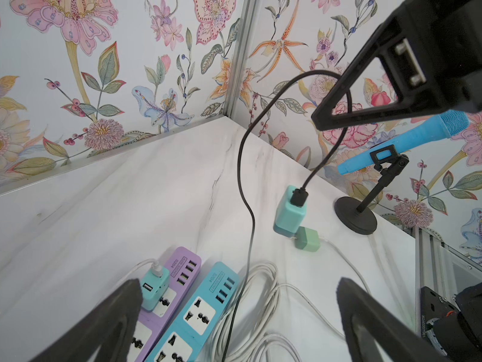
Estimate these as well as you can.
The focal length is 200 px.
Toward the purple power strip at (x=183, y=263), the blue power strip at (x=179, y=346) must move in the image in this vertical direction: up.
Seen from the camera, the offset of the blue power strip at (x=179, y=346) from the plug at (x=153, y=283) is 1.3 inches right, 2.8 inches down and 0.2 inches back.
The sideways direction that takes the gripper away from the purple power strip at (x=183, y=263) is right.
